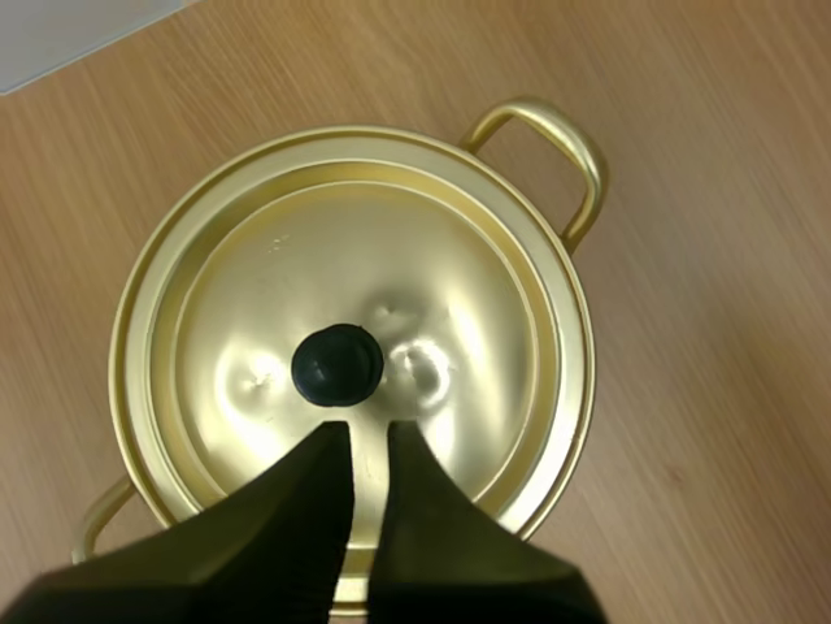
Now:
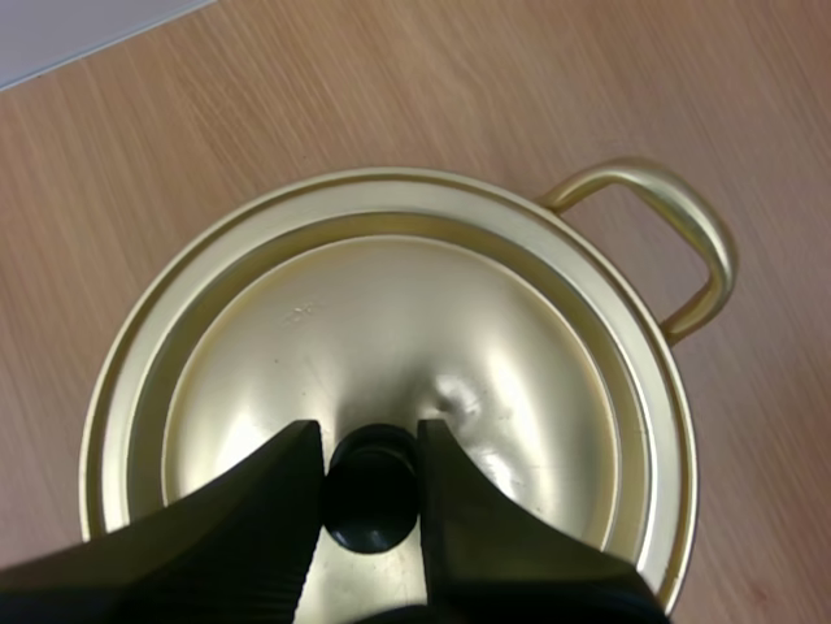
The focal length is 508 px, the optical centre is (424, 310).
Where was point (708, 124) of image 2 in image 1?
[613, 83]
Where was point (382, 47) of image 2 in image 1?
[332, 35]
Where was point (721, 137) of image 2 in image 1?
[625, 93]
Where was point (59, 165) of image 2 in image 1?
[64, 151]
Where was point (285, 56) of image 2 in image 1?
[250, 48]
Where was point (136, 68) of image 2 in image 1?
[125, 65]
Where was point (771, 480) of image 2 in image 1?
[682, 380]
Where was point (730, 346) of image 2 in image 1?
[641, 269]
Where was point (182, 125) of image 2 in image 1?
[167, 111]
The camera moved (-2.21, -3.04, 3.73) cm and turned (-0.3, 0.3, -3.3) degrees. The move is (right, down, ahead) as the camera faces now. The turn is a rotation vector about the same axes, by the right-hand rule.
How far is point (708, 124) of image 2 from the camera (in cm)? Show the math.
In image 1: (613, 83)
Lens distortion: small
Without the rotation = (613, 83) rotated by (0.3, -0.3, 3.3) degrees = (623, 91)
Disparity in x = 623 - 708 = -85 px
Pixels from centre = 623 - 424 = 199 px
Depth = (focal length · move right - pixels from centre · move ahead) / disparity = (508 · (-2.21) - 199 · 3.73) / (-85) = (-1122.68 - 742.27) / (-85) = -1864.95 / (-85) = 21.9 cm
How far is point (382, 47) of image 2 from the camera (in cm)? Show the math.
In image 1: (332, 35)
Lens distortion: small
Without the rotation = (332, 35) rotated by (0.3, -0.3, 3.3) degrees = (345, 26)
Disparity in x = 345 - 382 = -37 px
Pixels from centre = 345 - 424 = -79 px
Depth = (focal length · move right - pixels from centre · move ahead) / disparity = (508 · (-2.21) - (-79) · 3.73) / (-37) = (-1122.68 - (-294.67)) / (-37) = -828.01 / (-37) = 22.4 cm
